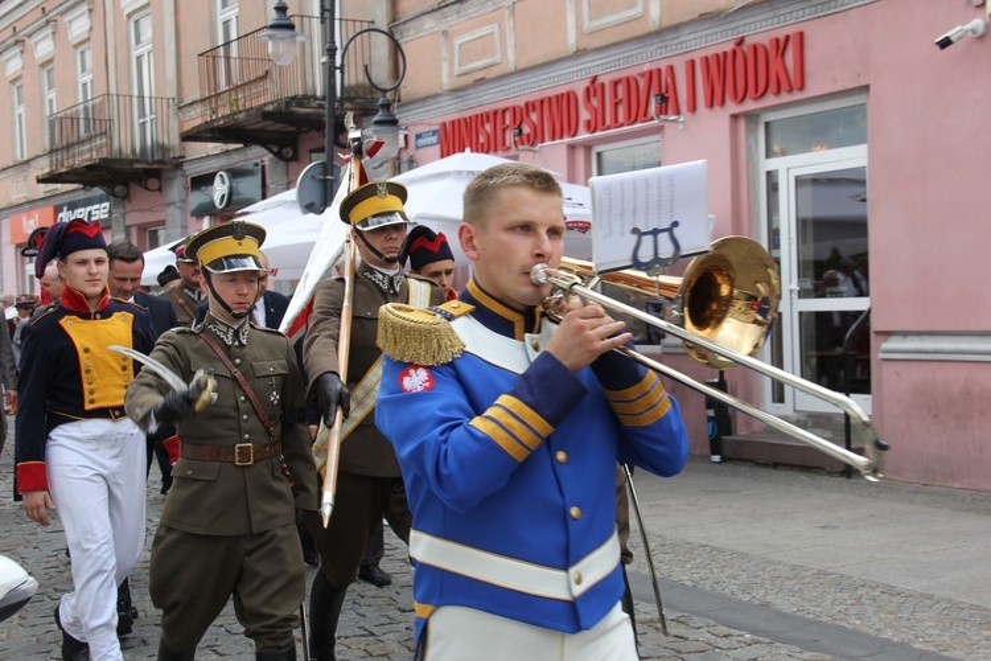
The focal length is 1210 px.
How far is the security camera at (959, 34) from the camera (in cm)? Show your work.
Edge pixels: (934, 42), (987, 24)
True size ≈ 40.6 cm
Apparent size = √((987 − 934)² + (42 − 24)²) = 56 px
Distance = focal length × true size / apparent size = 1210 × 40.6 / 56 = 877.2 cm
